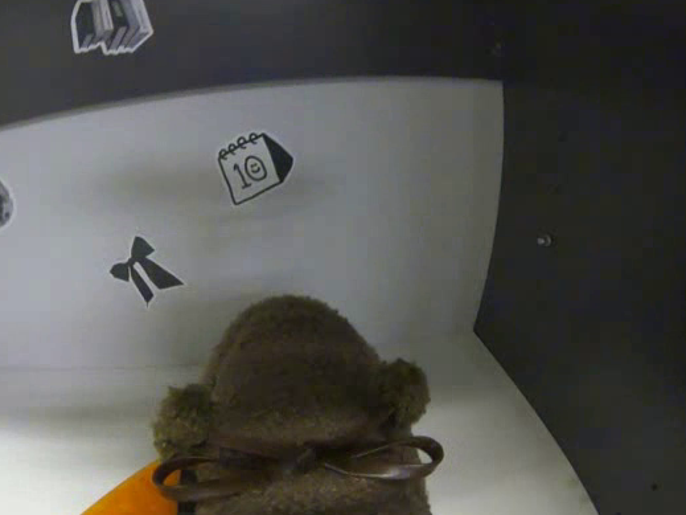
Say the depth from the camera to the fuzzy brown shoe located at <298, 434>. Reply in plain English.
Measured from the camera, the fuzzy brown shoe located at <298, 434> is 0.110 m away.

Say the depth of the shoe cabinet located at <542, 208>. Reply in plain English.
Measured from the camera, the shoe cabinet located at <542, 208> is 0.236 m away.

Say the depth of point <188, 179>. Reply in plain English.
Measured from the camera, point <188, 179> is 0.231 m away.

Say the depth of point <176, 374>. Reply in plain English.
Measured from the camera, point <176, 374> is 0.285 m away.

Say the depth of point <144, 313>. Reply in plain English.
Measured from the camera, point <144, 313> is 0.264 m away.

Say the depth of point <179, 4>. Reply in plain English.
Measured from the camera, point <179, 4> is 0.184 m away.

